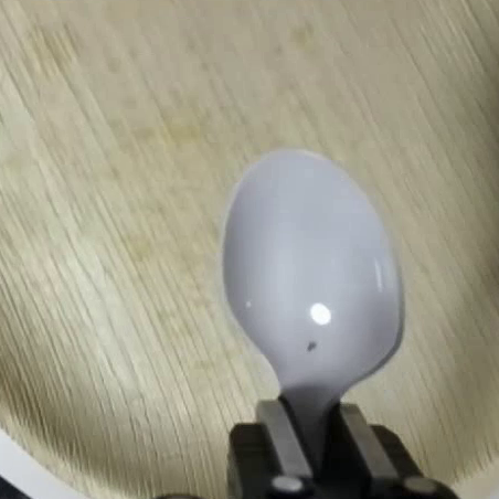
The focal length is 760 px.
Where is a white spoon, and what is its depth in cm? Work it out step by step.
Location: (307, 251)
Edges: (246, 334), (394, 256)
Size in pixels = √((394 − 246)² + (334 − 256)²) = 167 px
Actual size ≈ 3.6 cm
Distance = focal length × actual size ÷ size in pixels = 760 × 3.6 ÷ 167 = 16.4 cm
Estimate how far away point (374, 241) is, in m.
0.17
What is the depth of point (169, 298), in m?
0.27
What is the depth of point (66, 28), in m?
0.24
